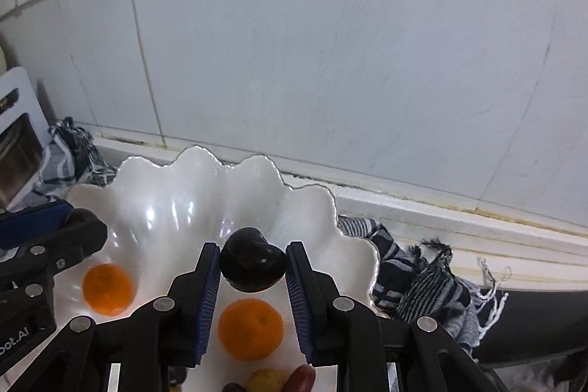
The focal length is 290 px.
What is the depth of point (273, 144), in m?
0.26
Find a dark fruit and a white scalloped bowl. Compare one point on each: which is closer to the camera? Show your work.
Dark fruit: pixel (252, 265), depth ≈ 11.2 cm
White scalloped bowl: pixel (159, 213), depth ≈ 25.5 cm
Depths: 11.2 < 25.5
Closer: dark fruit
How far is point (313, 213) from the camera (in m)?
0.23
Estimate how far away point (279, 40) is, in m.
0.19
